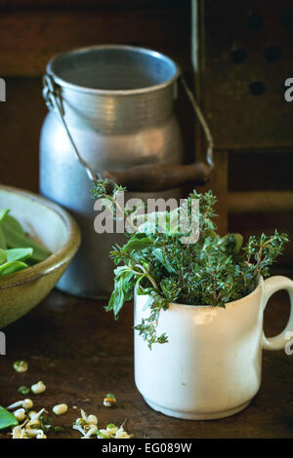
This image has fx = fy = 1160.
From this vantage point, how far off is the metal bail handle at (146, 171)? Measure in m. It's 0.897 metres away.
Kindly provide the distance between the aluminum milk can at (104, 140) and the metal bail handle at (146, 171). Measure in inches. The distance is about 1.8 inches.
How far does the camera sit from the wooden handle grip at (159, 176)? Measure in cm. The camera is 90.1 centimetres from the wooden handle grip at (159, 176).
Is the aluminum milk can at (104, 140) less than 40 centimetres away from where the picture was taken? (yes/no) No
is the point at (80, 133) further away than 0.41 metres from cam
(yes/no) Yes
